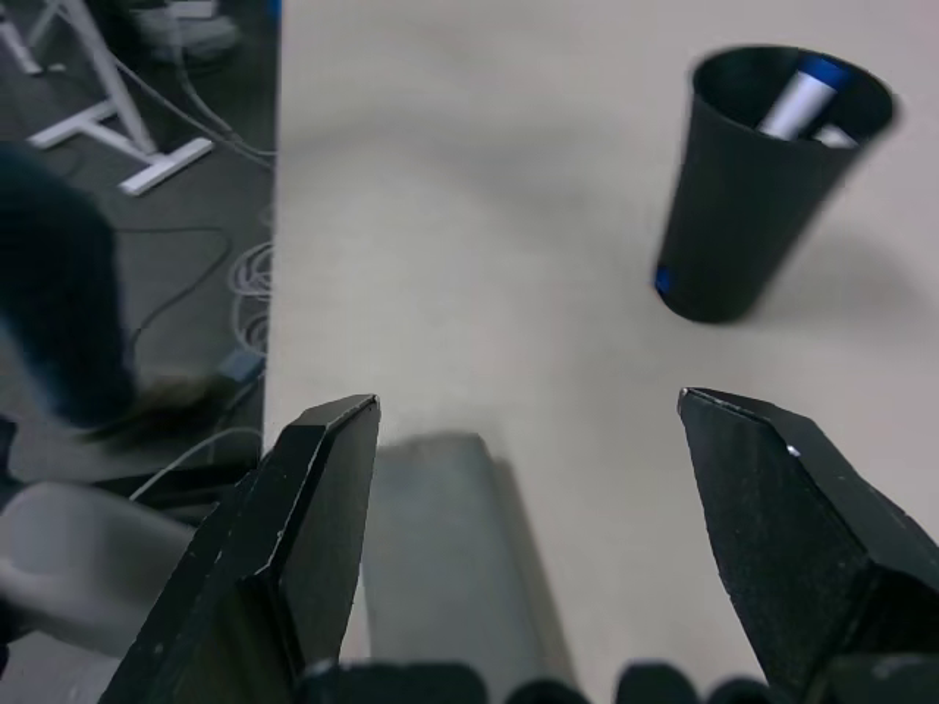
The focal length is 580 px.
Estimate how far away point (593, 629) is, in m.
0.200
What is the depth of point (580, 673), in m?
0.192
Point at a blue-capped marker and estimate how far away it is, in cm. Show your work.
Location: (816, 81)
Opposite edges: (786, 88), (818, 112)
Apparent span = sqrt((818 - 786)^2 + (112 - 88)^2) = 40 px
Actual span: about 1.6 cm
Depth = focal length * actual span / apparent span = 580 * 1.6 / 40 = 23.2 cm
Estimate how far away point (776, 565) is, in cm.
7.3
